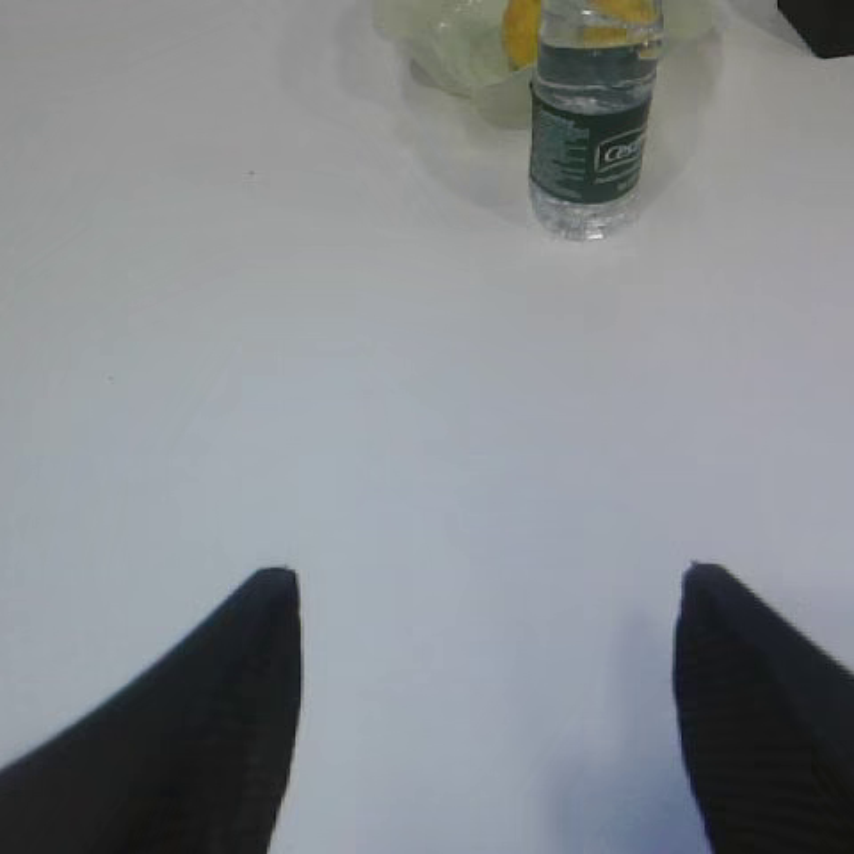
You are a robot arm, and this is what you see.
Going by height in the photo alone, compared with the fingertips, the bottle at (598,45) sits higher.
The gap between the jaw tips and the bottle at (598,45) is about 34.1 cm.
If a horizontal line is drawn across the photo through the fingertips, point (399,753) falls below it.
